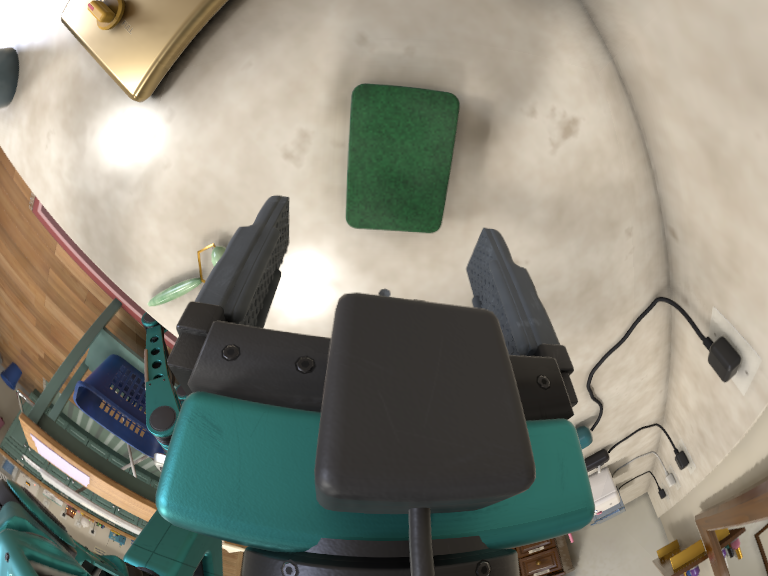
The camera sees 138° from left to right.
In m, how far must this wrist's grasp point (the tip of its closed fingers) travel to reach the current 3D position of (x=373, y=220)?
0.053

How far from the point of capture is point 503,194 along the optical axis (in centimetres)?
22.9

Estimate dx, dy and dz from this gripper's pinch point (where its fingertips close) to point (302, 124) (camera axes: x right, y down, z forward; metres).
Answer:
(-0.057, -0.087, 0.040)

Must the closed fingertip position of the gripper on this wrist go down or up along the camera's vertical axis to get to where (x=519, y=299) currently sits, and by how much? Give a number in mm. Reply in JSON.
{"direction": "down", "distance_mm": 31}

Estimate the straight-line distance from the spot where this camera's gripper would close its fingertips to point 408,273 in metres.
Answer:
0.114

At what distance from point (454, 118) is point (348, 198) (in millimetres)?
83

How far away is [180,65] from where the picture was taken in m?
0.159

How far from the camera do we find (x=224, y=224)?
234 mm

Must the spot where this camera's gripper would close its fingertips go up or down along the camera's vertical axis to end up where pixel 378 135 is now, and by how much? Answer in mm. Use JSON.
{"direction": "up", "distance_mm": 64}

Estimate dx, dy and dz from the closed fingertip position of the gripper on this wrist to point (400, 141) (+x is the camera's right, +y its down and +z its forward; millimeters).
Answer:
(10, -61, 21)

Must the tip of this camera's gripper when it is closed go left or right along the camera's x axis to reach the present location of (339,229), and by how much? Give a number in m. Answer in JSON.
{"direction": "left", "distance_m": 0.035}

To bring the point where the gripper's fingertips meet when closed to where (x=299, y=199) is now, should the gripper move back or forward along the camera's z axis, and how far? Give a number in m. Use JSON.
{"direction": "forward", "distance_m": 0.071}

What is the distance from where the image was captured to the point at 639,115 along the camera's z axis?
178 mm

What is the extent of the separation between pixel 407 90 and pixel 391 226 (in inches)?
3.49

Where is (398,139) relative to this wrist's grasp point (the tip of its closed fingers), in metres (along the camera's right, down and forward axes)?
(0.009, -0.062, 0.020)

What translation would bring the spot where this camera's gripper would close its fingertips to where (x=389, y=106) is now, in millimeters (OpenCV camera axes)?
(3, -79, 9)

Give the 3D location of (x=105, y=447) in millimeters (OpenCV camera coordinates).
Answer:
(-3054, 1749, 2215)

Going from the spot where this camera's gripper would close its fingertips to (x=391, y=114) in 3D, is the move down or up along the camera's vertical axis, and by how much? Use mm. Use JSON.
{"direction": "up", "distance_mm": 75}

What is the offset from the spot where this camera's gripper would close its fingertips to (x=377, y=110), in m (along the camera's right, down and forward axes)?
(-0.004, -0.077, 0.010)

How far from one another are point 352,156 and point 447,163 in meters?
0.059
